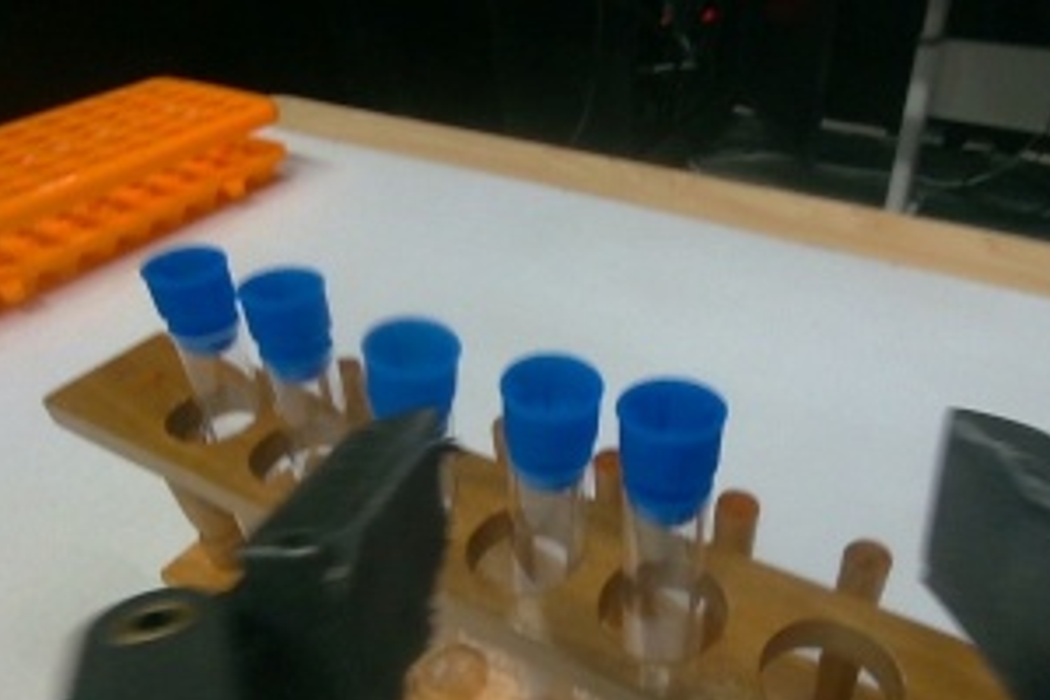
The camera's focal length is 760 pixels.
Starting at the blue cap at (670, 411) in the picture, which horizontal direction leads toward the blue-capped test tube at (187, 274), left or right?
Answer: left
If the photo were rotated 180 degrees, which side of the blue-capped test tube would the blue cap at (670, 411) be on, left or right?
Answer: left
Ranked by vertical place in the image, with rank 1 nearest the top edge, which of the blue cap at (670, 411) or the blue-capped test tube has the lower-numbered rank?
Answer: the blue-capped test tube
